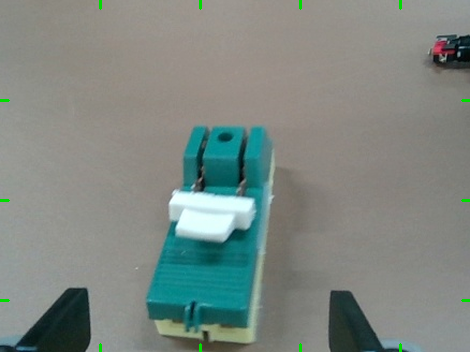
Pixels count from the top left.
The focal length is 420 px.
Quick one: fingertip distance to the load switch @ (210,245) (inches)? 1.4 in.
